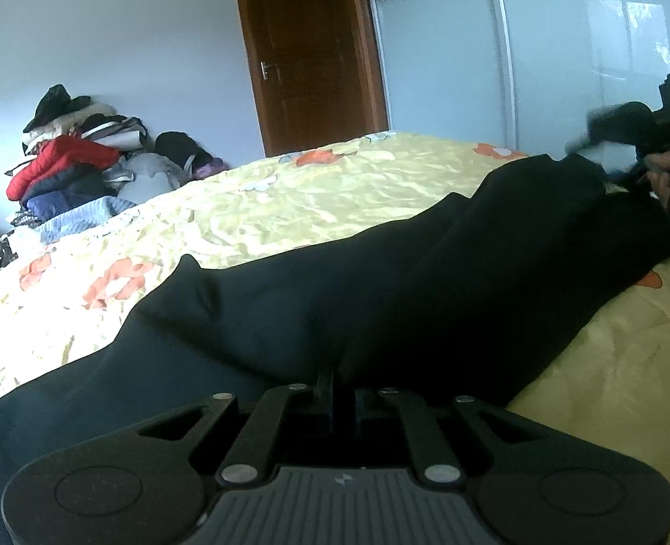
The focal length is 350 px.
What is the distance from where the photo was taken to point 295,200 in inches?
16.72

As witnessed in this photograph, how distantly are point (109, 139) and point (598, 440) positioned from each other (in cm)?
213.6

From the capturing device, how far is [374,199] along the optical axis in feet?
1.27

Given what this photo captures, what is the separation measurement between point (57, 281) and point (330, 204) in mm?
391

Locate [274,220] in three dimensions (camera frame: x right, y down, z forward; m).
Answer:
(-0.068, -0.059, 0.380)

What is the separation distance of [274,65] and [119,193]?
1340mm

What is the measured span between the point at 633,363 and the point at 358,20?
5.396ft

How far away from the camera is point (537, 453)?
5.8 cm

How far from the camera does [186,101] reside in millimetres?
1963

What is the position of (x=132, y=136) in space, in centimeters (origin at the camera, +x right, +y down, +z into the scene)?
(-115.9, -79.6, 161.3)

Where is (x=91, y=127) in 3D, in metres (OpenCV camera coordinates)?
(-1.365, -0.836, 1.442)

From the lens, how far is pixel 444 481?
54mm

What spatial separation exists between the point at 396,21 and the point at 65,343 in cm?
146.4

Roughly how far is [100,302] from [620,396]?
0.41m

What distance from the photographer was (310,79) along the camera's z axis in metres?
2.17

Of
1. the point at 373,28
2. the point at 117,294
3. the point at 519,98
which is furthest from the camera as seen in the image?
the point at 373,28

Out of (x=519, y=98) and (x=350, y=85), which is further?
(x=350, y=85)

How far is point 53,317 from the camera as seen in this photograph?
0.28 metres

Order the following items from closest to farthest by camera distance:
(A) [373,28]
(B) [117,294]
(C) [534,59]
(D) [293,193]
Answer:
1. (B) [117,294]
2. (D) [293,193]
3. (C) [534,59]
4. (A) [373,28]

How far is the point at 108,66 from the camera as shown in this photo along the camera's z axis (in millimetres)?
1602

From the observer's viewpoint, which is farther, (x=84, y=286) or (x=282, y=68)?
(x=282, y=68)

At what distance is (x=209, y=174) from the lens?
6.495ft
